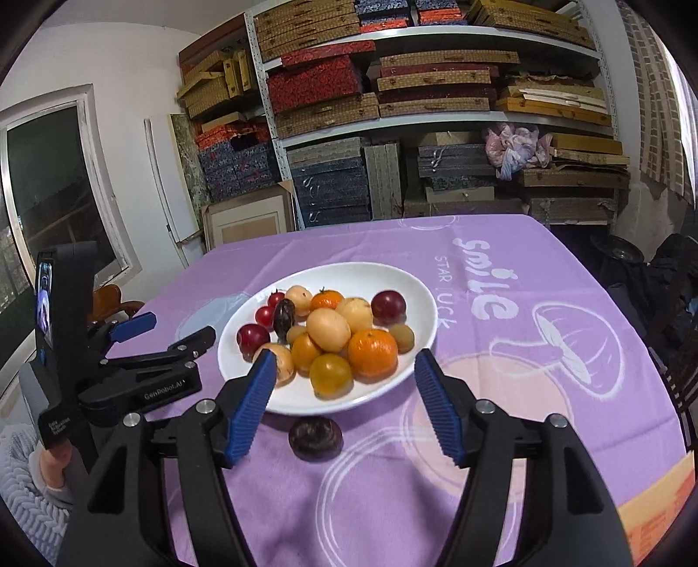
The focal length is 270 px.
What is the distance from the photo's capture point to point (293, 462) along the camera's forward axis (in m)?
0.19

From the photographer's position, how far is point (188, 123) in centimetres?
130.7

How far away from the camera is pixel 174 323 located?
1.443ft

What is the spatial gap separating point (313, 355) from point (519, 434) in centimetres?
21.3

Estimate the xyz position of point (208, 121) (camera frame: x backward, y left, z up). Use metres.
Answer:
(-1.407, 0.933, 1.138)

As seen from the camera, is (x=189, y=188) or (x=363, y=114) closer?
(x=363, y=114)

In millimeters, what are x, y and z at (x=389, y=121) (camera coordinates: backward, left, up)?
(-1083, -212, 790)

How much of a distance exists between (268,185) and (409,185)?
0.82m

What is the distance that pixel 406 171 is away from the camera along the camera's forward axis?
1.33 meters

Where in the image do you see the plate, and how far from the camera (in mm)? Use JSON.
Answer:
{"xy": [419, 300], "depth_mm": 312}

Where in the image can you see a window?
(52, 183)

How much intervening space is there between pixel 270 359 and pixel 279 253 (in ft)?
1.73

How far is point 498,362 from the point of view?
0.780 feet

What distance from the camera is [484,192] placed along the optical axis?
1.14 metres

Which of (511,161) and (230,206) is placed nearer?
(511,161)

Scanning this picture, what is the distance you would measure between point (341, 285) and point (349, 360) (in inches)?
6.74

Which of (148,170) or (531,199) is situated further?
(148,170)

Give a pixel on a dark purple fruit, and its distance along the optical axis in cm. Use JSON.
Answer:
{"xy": [316, 437], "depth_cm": 19.0}

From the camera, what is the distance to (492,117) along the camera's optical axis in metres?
0.94

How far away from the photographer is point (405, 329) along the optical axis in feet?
0.87
